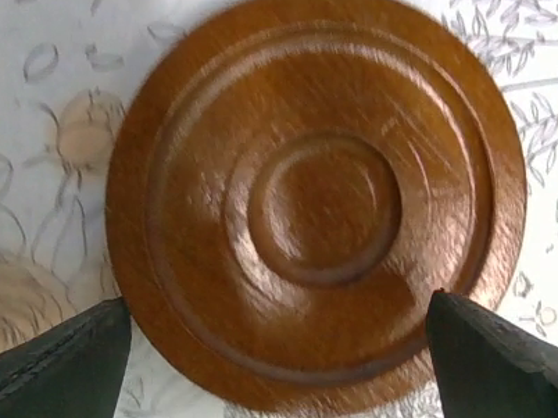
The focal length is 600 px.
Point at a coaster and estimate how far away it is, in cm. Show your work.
Position in the image: (315, 195)
Edge pixels: (168, 360), (457, 40)
Apparent size = √((457 - 168)² + (360 - 40)²) = 431 px
True size ≈ 11.1 cm
Depth = focal length · true size / apparent size = 600 · 11.1 / 431 = 15.5 cm
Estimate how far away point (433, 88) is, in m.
0.154
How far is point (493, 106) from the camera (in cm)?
15.8
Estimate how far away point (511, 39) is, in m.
0.166
